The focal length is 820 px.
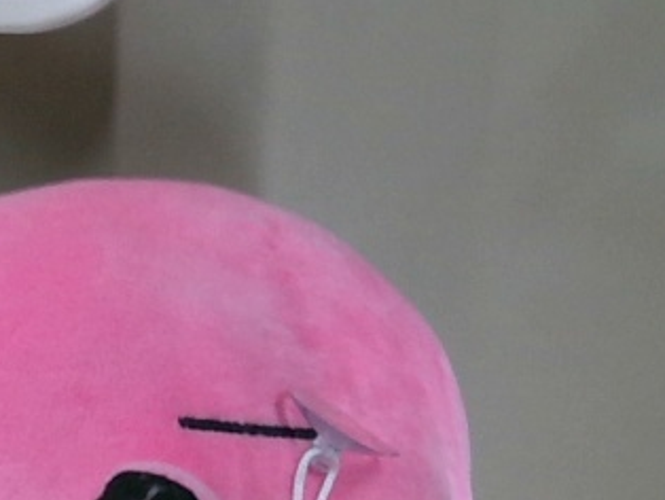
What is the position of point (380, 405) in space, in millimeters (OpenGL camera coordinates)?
(12, -40, -211)

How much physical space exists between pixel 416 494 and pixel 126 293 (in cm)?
9.5

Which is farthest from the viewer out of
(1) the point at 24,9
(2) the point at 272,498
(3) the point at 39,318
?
(1) the point at 24,9

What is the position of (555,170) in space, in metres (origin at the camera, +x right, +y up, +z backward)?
(0.131, 0.046, -0.520)

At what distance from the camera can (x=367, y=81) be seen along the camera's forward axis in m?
0.484

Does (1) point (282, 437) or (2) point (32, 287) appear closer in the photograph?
(1) point (282, 437)

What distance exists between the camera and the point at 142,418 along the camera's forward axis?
0.198m

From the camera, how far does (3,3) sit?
0.301 metres

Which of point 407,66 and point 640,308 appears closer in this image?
point 407,66

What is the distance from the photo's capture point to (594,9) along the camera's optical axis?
51.0cm

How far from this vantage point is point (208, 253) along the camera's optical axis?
9.57 inches

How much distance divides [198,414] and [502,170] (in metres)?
0.349

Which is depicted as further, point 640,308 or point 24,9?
point 640,308

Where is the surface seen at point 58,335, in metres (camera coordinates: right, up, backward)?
(-0.074, -0.023, -0.213)

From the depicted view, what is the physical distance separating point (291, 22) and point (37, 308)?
0.955 feet

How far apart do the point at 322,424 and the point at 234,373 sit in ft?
0.088

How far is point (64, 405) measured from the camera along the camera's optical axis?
0.198 metres

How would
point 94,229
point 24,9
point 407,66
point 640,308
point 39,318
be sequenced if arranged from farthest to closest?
point 640,308 > point 407,66 > point 24,9 > point 94,229 > point 39,318

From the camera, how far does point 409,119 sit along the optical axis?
493 mm

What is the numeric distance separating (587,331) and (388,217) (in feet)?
0.504

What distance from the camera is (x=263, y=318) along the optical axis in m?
0.226

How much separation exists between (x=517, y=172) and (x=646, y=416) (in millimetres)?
191

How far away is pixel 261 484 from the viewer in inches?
7.42
